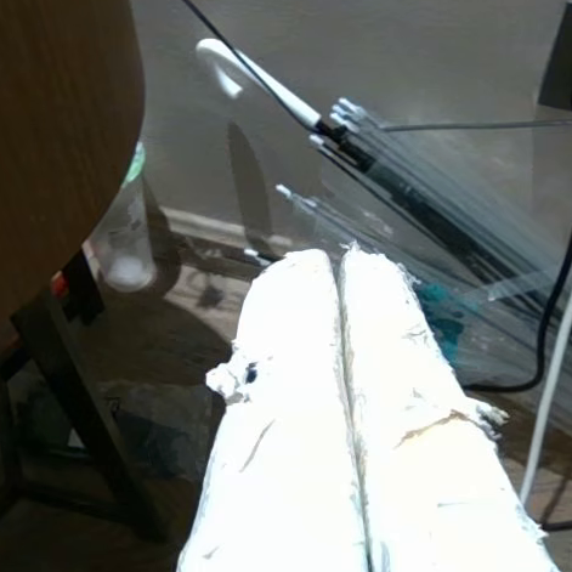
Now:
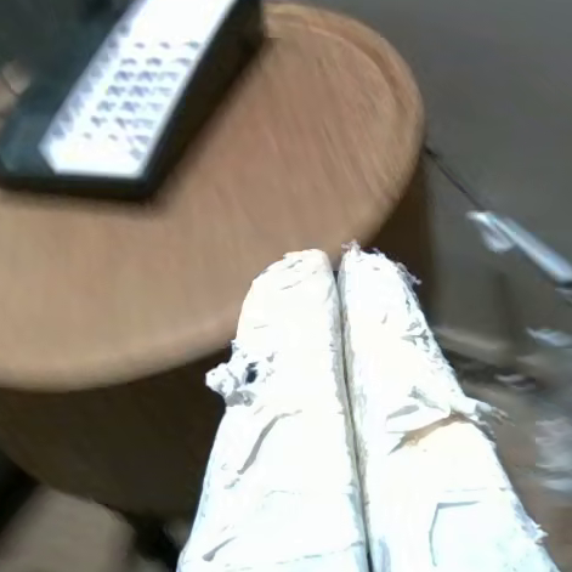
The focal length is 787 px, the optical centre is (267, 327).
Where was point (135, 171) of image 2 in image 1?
out of view
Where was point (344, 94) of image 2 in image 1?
out of view
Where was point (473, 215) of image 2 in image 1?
[205, 44]
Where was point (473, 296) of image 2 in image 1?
[204, 159]
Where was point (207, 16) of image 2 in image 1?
out of view
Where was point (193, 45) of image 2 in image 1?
out of view
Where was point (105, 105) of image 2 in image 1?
out of view
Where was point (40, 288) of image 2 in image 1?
out of view
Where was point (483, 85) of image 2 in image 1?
out of view
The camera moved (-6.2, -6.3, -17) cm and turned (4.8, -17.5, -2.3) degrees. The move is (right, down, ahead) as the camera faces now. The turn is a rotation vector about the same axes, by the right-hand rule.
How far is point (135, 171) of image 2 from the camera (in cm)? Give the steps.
Match in image 1: out of view, so can't triangulate
Depth by eye ≈ 52.0 cm
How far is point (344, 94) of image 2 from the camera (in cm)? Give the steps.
Match in image 1: out of view, so can't triangulate
Depth by eye ≈ 56.4 cm
